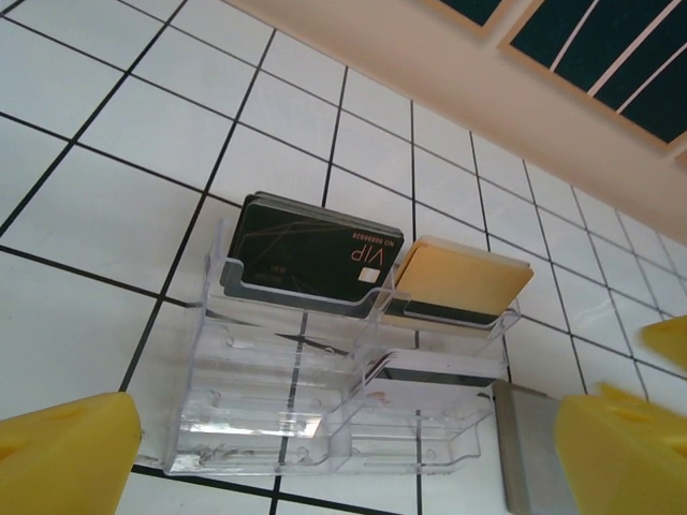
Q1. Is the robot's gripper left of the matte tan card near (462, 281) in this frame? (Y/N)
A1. Y

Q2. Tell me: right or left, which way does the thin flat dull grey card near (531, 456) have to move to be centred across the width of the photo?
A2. left

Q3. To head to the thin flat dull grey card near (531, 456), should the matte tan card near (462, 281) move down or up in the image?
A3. down

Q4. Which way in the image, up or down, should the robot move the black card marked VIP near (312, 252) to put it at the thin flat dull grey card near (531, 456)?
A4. down

